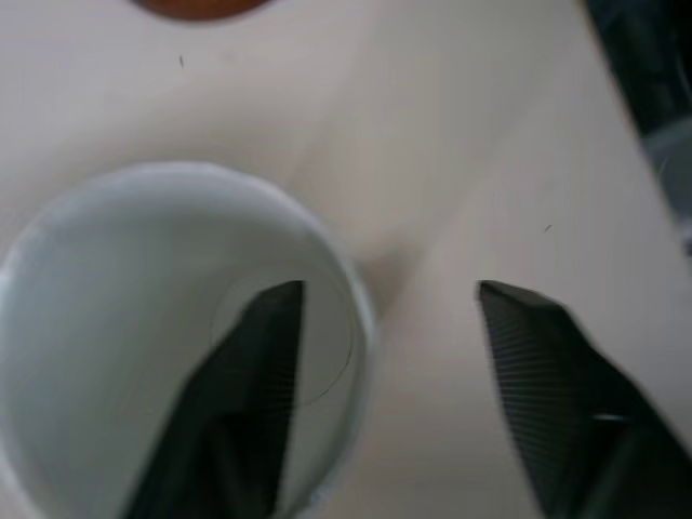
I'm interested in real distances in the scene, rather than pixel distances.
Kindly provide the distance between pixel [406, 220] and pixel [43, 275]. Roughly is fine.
0.11 meters
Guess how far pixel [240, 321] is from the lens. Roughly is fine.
0.08 meters
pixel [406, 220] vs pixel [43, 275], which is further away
pixel [406, 220]
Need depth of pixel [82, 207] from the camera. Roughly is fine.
0.08 meters
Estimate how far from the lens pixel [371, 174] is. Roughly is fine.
0.16 meters
